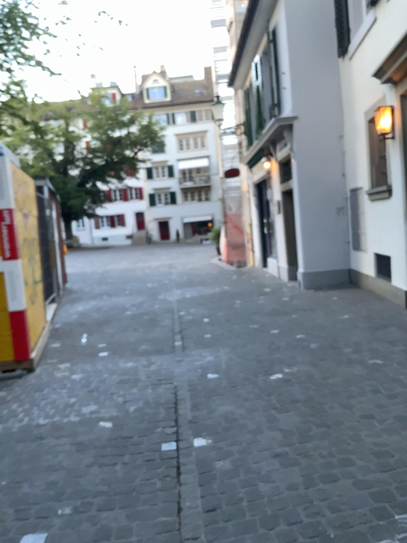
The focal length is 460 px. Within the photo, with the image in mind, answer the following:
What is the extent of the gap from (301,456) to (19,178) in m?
3.84

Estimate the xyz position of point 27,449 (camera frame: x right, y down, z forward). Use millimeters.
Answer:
(-1096, 1153, 2867)

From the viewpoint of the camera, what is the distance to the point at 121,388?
386 centimetres

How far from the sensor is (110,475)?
249 centimetres

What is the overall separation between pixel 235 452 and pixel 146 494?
0.57 meters

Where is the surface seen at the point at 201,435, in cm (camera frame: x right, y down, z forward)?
(-1, 106, 286)

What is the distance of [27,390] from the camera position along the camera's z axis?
3.97 meters

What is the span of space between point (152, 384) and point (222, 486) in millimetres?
1703

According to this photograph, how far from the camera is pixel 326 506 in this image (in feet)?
6.59

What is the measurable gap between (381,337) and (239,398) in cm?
175

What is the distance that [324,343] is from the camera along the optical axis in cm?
435

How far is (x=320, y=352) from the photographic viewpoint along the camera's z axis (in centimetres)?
413

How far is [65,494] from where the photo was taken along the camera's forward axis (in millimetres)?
2340

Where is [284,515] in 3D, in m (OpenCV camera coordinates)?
(0.35, 1.09, 1.99)

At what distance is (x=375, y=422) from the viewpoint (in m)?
2.70

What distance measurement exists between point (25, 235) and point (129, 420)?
8.31 ft

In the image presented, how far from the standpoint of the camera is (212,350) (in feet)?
15.8
